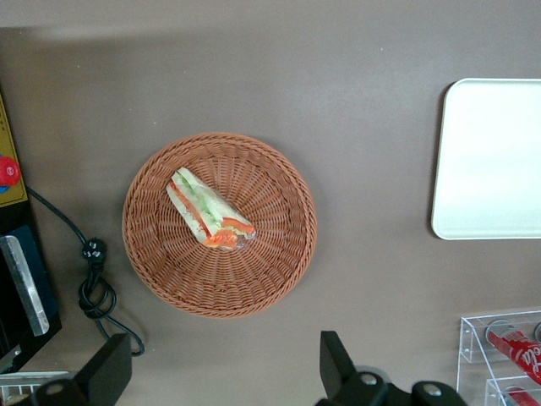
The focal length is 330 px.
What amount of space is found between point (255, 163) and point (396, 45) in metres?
0.29

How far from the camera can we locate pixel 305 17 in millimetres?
494

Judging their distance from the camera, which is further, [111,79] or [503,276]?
[503,276]

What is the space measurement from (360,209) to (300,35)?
0.29 m

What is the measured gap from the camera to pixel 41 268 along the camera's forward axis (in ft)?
1.74

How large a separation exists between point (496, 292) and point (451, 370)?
175 millimetres

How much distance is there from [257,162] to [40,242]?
38.8 cm

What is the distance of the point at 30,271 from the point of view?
499mm

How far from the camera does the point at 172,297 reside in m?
0.52

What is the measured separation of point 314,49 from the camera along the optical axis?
0.51 m

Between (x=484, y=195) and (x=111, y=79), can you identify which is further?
(x=484, y=195)

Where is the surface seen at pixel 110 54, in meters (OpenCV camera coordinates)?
(-0.246, -0.231, 0.492)

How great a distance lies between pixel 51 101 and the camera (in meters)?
0.50

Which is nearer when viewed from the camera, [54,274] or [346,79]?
[346,79]

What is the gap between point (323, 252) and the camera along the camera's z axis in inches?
22.58

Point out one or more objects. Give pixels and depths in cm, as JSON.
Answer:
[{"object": "basket", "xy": [221, 223], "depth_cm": 42.0}, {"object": "sandwich", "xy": [209, 209], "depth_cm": 43.9}]

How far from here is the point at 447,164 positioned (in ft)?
1.80

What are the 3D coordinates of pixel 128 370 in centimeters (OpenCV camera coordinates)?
(-6.1, 6.9, 13.8)
